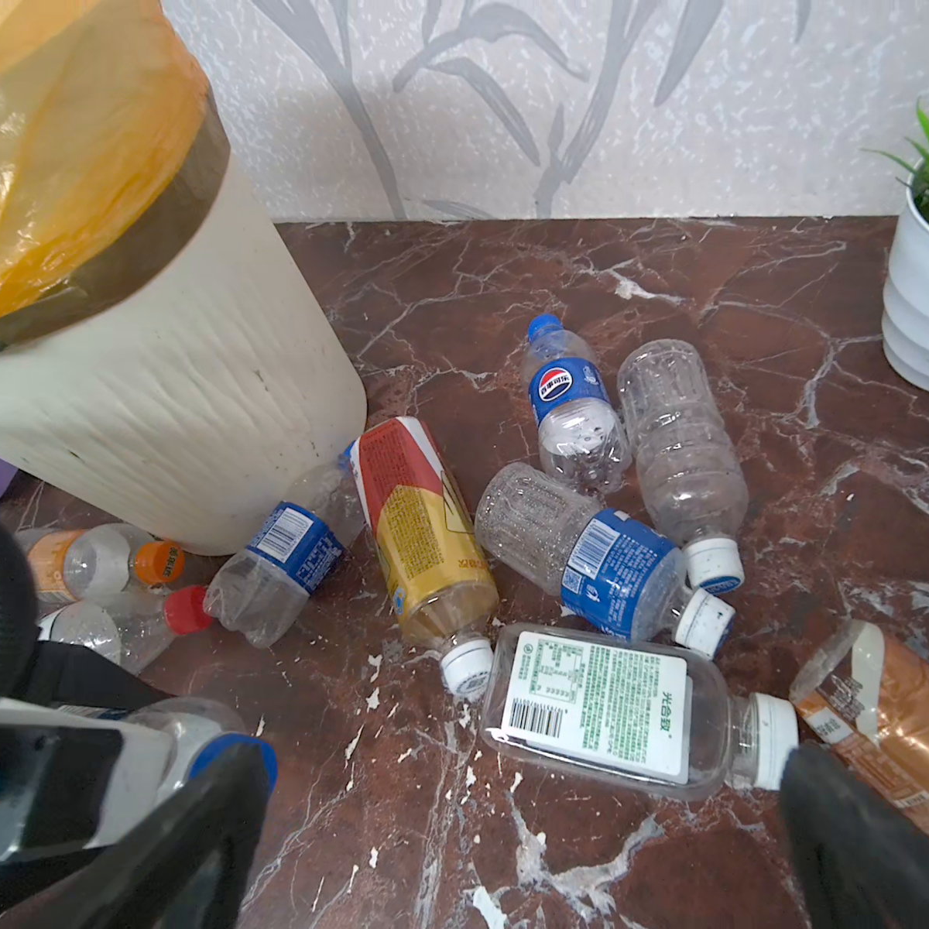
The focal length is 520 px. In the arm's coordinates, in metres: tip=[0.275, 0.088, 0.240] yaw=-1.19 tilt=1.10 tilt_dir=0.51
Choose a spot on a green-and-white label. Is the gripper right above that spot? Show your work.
Green-and-white label: pixel (598, 701)
Spot straight below the gripper: (617, 830)
Offset right in the picture ~ -0.001 m
Offset up in the picture ~ 0.052 m
Picture right, in the arm's axes = (cos(yaw), sin(yaw)) = (cos(-1.19), sin(-1.19)) = (0.372, -0.928)
Picture up, in the arm's axes = (-sin(yaw), cos(yaw)) = (0.928, 0.372)
Move = offset right * picture right + offset up * picture up = -0.001 * (0.372, -0.928) + 0.052 * (0.928, 0.372) = (0.048, 0.020) m
New position = tip + move = (0.275, 0.088) + (0.048, 0.020) = (0.323, 0.108) m
Length of the move = sqrt(0.048**2 + 0.020**2) = 0.052 m
Lined up (within 0.02 m)? 0.052 >= 0.02, so no
